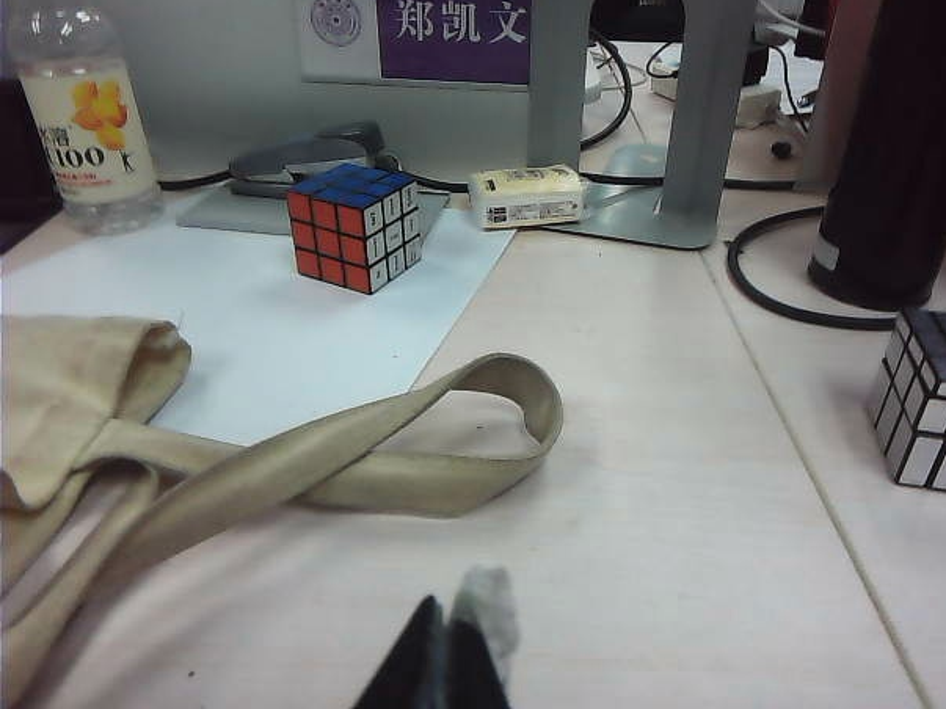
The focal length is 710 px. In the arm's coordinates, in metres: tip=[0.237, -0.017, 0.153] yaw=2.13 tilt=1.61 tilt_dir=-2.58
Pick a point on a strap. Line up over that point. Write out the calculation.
Strap: pixel (394, 458)
Where the gripper would land: below the picture
Gap right in the picture ~ -0.041 m
Gap up in the picture ~ 0.158 m
Picture right, in the arm's axes = (cos(yaw), sin(yaw)) = (cos(2.13), sin(2.13)) = (-0.531, 0.848)
Picture up, in the arm's axes = (-sin(yaw), cos(yaw)) = (-0.848, -0.531)
Move = gap right * picture right + gap up * picture up = -0.041 * (-0.531, 0.848) + 0.158 * (-0.848, -0.531) = (-0.112, -0.119) m
Goal = tip + move = (0.237, -0.017) + (-0.112, -0.119) = (0.125, -0.136) m
Distance to move = sqrt((-0.112)**2 + (-0.119)**2) = 0.163 m
Already lined up (within 0.02 m)? 0.163 >= 0.02, so no
